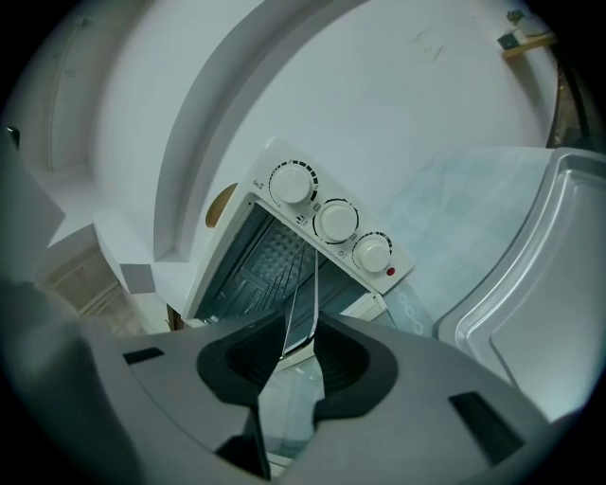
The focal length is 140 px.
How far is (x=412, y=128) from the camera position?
323mm

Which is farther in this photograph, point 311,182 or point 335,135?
point 335,135

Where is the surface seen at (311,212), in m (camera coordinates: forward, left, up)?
(0.156, -0.011, 0.031)

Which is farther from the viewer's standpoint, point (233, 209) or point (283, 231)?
point (283, 231)

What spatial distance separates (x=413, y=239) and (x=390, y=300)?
12.3 centimetres

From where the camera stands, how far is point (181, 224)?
66.5cm

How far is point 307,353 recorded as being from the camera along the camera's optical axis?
22.2 cm

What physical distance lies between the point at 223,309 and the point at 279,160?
15.06 inches

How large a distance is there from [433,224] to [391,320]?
0.180 metres

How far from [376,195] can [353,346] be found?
1.602ft

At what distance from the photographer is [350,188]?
0.450 meters

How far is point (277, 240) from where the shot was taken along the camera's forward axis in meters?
0.439

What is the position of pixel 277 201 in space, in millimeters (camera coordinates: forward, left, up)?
(153, 27, 44)

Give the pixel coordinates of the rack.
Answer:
(305, 294)

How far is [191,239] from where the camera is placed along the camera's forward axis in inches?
27.25

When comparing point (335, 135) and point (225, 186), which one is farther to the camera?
point (225, 186)

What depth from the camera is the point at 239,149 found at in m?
0.458

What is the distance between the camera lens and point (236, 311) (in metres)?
0.360
